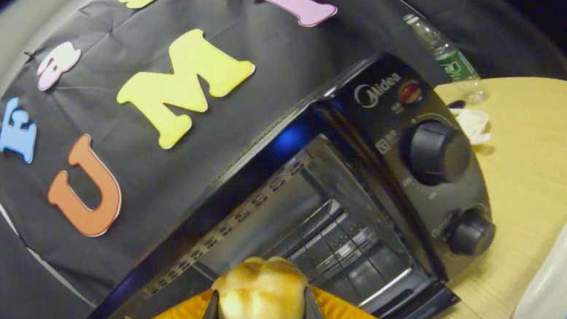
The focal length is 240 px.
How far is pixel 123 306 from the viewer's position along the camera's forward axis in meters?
0.104

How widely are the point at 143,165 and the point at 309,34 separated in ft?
2.102

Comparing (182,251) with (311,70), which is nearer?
(182,251)

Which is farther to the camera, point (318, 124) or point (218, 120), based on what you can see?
point (218, 120)

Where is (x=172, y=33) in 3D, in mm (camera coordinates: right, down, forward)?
(-323, -479, 567)

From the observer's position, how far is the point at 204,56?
58.2cm

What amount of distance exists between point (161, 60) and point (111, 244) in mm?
681

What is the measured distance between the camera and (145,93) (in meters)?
0.571

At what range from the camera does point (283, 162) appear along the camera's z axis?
0.110 metres

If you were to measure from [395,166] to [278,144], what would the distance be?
67mm

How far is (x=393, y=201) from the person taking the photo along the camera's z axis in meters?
0.131

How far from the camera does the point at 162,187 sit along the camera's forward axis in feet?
1.890

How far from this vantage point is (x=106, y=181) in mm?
548

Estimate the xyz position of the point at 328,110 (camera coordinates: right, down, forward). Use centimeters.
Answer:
(2.2, -2.8, 11.1)

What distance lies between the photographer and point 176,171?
0.581 metres

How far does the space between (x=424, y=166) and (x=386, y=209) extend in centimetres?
4.3

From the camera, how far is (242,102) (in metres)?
0.591

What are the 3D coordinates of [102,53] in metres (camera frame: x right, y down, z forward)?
(-0.590, -0.467, 0.529)

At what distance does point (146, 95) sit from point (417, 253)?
0.723 meters

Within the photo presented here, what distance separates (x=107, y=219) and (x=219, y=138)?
463 mm
